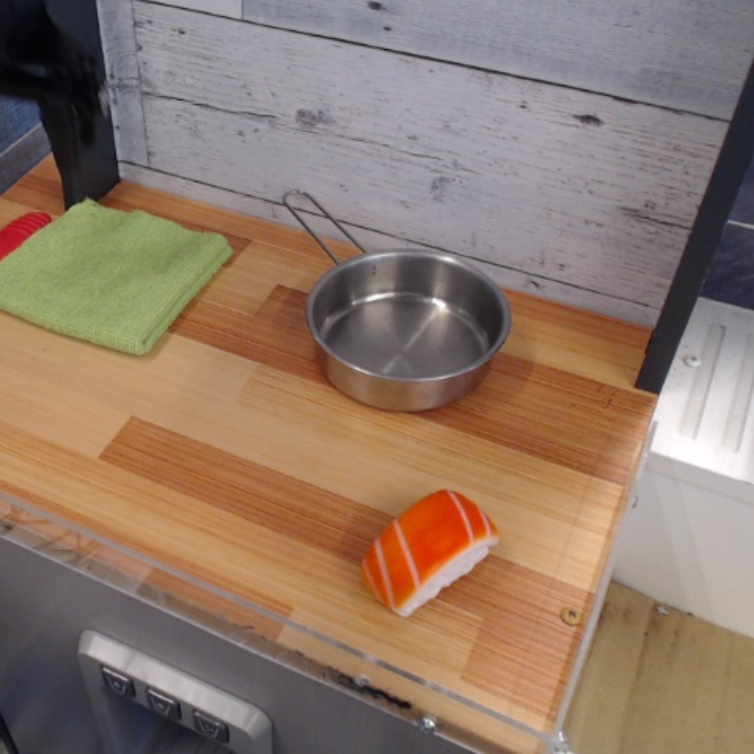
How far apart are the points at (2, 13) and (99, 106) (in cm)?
5.5
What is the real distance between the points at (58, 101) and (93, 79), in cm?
1.8
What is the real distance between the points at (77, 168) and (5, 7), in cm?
8.2
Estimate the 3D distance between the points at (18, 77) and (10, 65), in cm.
2.2
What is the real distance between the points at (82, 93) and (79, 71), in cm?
1.7
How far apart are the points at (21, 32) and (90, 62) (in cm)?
3.6
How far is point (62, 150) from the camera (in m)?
0.443
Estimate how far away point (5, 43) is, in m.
0.404
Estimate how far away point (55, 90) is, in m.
0.419
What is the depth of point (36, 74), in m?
0.430
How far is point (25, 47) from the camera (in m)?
0.413
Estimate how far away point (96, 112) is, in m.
0.427
